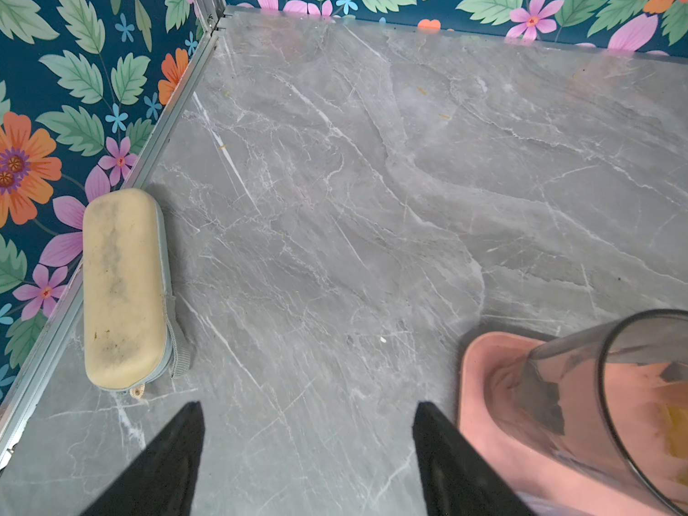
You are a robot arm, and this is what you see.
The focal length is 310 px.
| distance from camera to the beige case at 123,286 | 27.0 cm |
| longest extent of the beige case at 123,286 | 17.7 cm |
